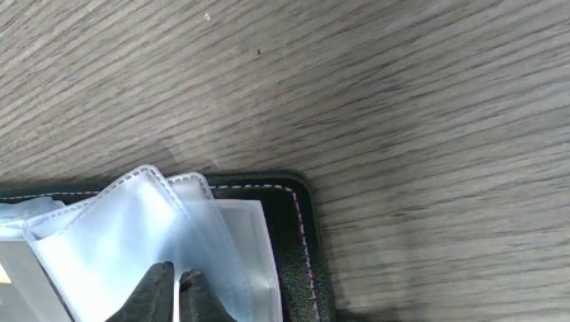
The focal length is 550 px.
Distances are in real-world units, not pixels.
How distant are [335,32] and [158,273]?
0.225ft

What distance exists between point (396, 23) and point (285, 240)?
0.052m

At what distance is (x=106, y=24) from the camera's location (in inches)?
4.71

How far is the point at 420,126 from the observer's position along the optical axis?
0.358ft

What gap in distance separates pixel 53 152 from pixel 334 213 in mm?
77

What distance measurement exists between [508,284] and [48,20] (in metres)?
0.115

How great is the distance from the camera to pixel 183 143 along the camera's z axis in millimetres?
128

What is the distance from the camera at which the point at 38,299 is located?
0.526 ft

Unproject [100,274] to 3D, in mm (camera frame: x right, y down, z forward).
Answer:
(-51, 32, 146)

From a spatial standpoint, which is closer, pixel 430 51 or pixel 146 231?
pixel 430 51

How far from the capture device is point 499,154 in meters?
0.107

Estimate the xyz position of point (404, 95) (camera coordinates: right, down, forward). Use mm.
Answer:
(21, -12, 107)

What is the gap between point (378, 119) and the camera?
0.111 metres

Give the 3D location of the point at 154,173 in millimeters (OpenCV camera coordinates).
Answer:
(-32, 3, 133)

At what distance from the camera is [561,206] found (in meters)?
0.108

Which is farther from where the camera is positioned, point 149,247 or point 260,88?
point 149,247

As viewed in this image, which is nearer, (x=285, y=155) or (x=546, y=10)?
(x=546, y=10)

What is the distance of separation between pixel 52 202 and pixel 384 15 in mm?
101

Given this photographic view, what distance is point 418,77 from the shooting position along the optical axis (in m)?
0.105

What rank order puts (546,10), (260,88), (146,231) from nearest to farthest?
(546,10)
(260,88)
(146,231)

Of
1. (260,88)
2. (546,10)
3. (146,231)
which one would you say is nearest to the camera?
(546,10)

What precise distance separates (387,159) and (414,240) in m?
0.020

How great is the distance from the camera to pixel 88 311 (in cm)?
15.3
